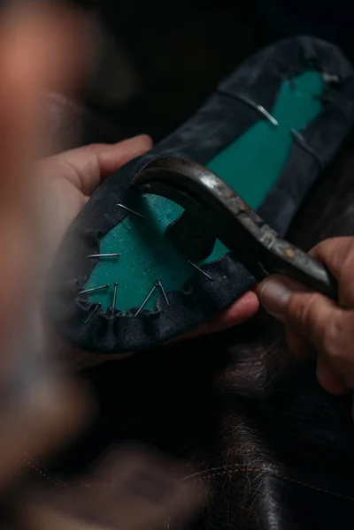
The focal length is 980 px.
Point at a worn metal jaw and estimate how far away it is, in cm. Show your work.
Pixel: (227, 224)
Edges: (143, 168), (336, 297)
Apparent size = √((336 - 143)² + (297 - 168)²) = 232 px
True size ≈ 12.6 cm
Distance from the camera = focal length · true size / apparent size = 980 · 12.6 / 232 = 53.2 cm
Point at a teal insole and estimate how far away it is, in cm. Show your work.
Pixel: (158, 211)
Edges: (95, 301), (323, 86)
Apparent size = √((323 - 95)² + (301 - 86)²) = 313 px
True size ≈ 19.3 cm
Distance from the camera = focal length · true size / apparent size = 980 · 19.3 / 313 = 60.4 cm
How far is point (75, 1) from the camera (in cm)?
78.6
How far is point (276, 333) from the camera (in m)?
0.65
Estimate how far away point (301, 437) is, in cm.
57.6
